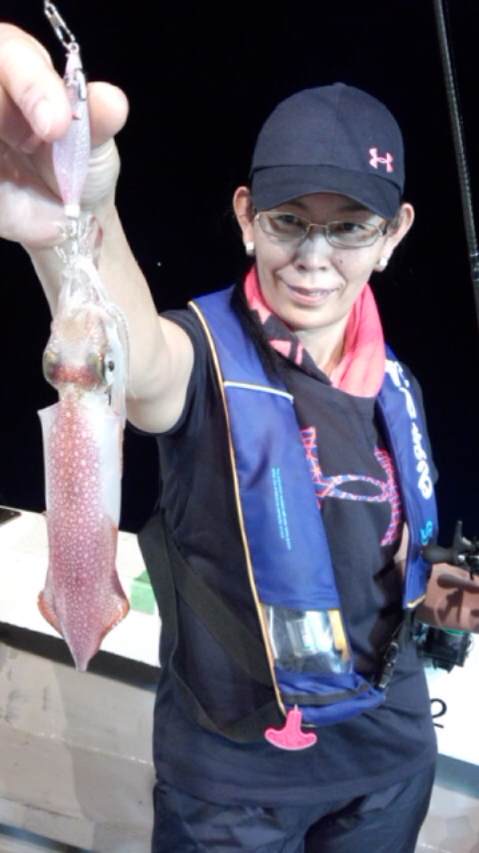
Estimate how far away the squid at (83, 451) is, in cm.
25.5
